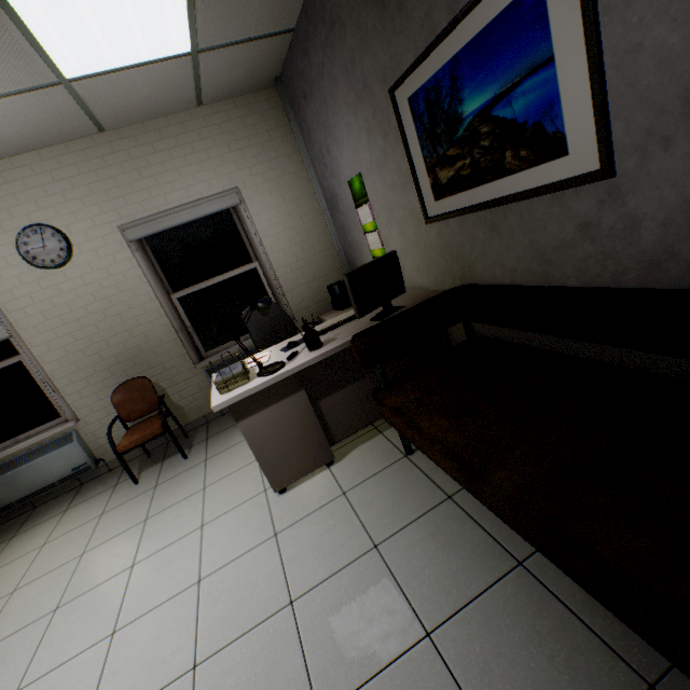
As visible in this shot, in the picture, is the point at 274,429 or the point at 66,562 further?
the point at 66,562

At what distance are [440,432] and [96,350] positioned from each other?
12.8 feet

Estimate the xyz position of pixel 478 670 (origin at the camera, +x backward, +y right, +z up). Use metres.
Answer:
(-1.25, 0.48, -1.17)

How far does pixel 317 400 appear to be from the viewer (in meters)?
2.53

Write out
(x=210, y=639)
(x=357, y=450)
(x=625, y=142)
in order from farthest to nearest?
1. (x=357, y=450)
2. (x=210, y=639)
3. (x=625, y=142)

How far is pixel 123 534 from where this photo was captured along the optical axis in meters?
2.81

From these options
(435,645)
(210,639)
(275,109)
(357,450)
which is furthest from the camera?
(275,109)

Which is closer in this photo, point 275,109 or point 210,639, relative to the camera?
point 210,639

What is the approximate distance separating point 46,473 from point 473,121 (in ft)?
16.7

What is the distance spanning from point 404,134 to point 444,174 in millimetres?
445

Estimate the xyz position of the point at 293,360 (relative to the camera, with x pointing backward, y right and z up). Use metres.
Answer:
(-2.45, -0.36, -0.11)

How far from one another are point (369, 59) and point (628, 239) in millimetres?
2031

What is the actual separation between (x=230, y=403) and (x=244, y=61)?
126 inches

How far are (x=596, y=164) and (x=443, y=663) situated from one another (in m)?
2.03

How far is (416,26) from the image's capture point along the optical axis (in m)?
1.88

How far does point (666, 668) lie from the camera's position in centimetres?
109

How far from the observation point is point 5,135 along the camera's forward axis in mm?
2941

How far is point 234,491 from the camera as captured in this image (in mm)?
2803

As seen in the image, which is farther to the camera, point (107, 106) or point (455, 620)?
point (107, 106)

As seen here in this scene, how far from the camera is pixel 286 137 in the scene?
13.5 ft

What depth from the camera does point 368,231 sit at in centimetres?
345

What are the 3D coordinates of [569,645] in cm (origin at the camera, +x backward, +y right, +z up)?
(-122, 79, -106)

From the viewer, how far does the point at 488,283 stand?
7.38 ft
